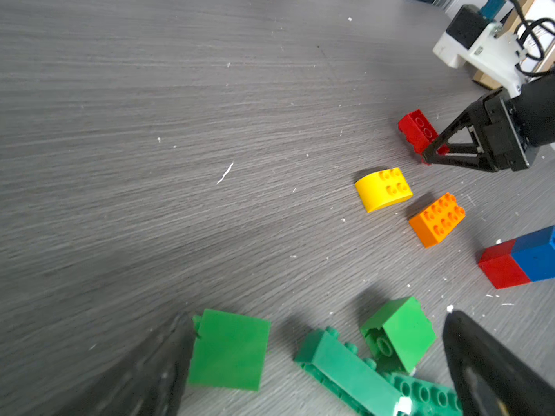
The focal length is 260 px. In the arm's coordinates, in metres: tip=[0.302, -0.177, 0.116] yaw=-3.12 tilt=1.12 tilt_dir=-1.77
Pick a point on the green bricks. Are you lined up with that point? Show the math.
Green bricks: at (399, 332)
Going straight down, the gripper lands at: (263, 344)
Gap right in the picture ≈ 0.097 m
Gap up in the picture ≈ 0.010 m
Picture right, in the arm's axes = (cos(yaw), sin(yaw)) = (cos(-3.12), sin(-3.12)) = (-1.000, -0.022)
Picture up, in the arm's axes = (-sin(yaw), cos(yaw)) = (0.022, -1.000)
Move = gap right × picture right + gap up × picture up = 0.097 × (-1.000, -0.022) + 0.010 × (0.022, -1.000) = (-0.097, -0.012) m
Target = tip + move = (0.302, -0.177) + (-0.097, -0.012) = (0.205, -0.189) m
Length of the move = √((-0.097)² + (-0.012)²) = 0.098 m
Lined up (within 0.02 m)? 0.098 ≥ 0.02, so no
